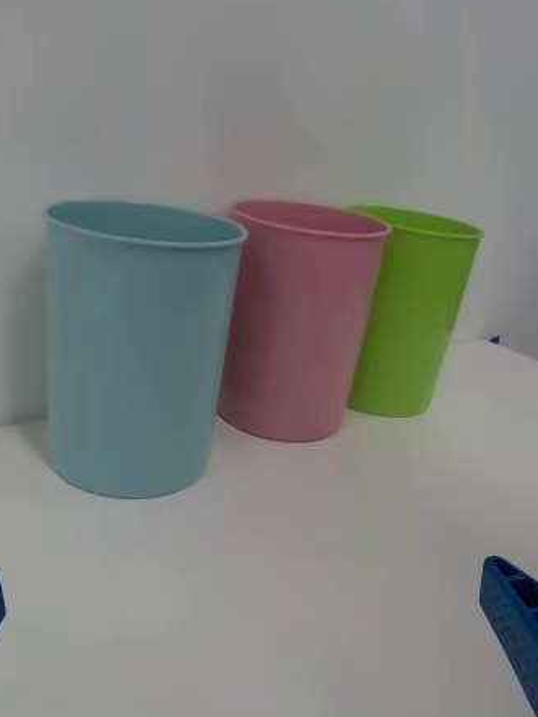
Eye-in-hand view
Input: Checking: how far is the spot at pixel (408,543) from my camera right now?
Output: 21 in
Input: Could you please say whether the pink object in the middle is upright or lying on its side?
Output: It is upright.
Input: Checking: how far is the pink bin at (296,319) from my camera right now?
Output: 24 in
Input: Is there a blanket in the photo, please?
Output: No, there isn't.
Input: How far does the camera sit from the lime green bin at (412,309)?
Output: 28 in
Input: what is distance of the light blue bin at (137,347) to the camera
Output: 19 in
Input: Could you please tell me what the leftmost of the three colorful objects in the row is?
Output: A light blue bin
